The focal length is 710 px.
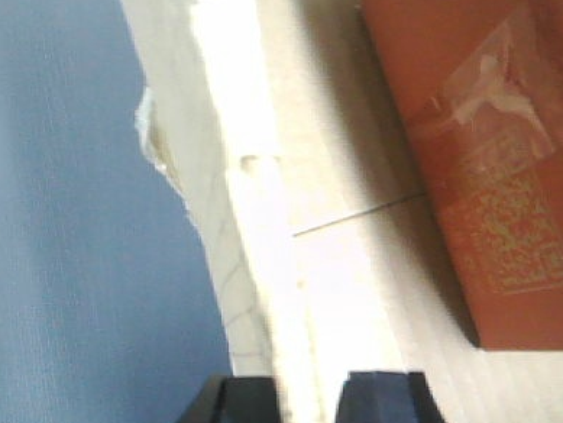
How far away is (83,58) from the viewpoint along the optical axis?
43.9cm

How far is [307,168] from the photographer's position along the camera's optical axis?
1.021 ft

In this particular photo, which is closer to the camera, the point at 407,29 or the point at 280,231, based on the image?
the point at 280,231

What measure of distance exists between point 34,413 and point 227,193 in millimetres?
340

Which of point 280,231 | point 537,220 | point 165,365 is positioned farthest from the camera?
point 165,365

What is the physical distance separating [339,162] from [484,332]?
9.3 centimetres

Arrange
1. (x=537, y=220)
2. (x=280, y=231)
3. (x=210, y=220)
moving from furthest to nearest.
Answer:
(x=537, y=220), (x=210, y=220), (x=280, y=231)

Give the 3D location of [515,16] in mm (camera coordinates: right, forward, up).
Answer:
(80, 243, 66)

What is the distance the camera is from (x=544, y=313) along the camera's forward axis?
0.256 m

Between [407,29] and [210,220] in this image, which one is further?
[407,29]

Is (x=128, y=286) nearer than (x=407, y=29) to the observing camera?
No

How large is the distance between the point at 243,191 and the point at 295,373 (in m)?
0.023

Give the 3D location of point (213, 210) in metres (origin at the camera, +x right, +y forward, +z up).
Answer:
(-0.011, 0.121, 0.000)

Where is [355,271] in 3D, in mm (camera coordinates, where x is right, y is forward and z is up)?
(31, 299, -25)

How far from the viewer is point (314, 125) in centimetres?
31.4

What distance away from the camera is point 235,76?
91mm

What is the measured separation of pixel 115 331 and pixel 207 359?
0.061 metres

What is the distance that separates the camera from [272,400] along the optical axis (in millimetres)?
104

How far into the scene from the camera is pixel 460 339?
0.292 meters

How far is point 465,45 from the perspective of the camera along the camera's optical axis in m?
0.264

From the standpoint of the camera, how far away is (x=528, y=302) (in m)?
0.260

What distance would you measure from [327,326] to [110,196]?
0.591 feet

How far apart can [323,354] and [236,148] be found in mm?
215
